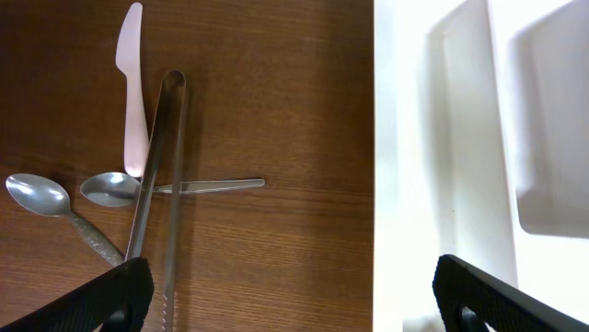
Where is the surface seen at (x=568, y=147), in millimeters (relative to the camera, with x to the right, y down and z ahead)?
(221, -16, 240)

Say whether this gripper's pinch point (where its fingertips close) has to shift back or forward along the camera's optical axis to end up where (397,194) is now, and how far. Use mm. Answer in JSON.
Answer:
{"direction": "forward", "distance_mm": 101}

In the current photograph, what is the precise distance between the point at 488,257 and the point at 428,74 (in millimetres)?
161

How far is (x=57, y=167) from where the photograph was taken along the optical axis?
0.247 meters

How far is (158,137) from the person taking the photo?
9.99 inches

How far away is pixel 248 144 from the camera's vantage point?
0.836 ft

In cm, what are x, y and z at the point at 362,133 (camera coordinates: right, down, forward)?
(5.7, -2.9, 25.9)

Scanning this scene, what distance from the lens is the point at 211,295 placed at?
224mm

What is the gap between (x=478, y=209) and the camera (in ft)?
0.725

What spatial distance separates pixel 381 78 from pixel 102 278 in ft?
0.668

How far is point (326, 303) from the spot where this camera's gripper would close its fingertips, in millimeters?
148

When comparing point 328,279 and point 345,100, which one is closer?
point 328,279

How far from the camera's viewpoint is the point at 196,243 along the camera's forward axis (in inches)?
9.20

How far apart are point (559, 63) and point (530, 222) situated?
13.8 cm

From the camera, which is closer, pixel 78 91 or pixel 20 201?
pixel 20 201

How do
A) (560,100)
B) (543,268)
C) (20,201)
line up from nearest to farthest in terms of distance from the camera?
(543,268), (20,201), (560,100)

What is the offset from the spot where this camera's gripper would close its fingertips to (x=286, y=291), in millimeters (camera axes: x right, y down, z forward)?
(-6, 61, 131)

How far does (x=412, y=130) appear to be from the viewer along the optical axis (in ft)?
0.847

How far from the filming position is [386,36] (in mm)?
227

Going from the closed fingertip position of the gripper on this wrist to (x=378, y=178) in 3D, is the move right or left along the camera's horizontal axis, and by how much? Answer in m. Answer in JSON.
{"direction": "right", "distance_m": 0.056}

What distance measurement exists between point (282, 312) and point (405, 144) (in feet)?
0.550

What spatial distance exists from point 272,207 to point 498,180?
16.5 cm

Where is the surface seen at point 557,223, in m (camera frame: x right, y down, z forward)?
(0.212, 0.046, 0.240)

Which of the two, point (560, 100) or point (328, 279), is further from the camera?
point (560, 100)

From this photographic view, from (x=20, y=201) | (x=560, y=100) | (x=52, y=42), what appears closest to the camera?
(x=20, y=201)

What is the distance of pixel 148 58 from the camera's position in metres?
0.275

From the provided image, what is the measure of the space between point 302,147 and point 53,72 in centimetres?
23.7
